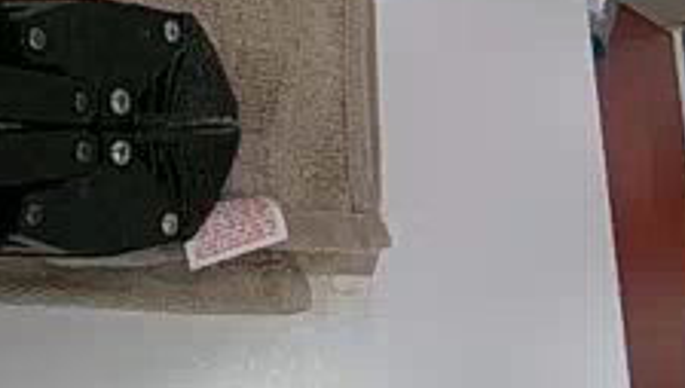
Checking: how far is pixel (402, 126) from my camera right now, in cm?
Approx. 27.9 centimetres.

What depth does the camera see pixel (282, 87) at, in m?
Approx. 0.241 metres.

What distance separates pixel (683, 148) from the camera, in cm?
Approx. 259.8 centimetres.

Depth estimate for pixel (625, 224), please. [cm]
Approx. 217.9 centimetres.

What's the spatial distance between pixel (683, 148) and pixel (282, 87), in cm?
Approx. 277.2 centimetres.

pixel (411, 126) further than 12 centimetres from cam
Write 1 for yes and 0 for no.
1

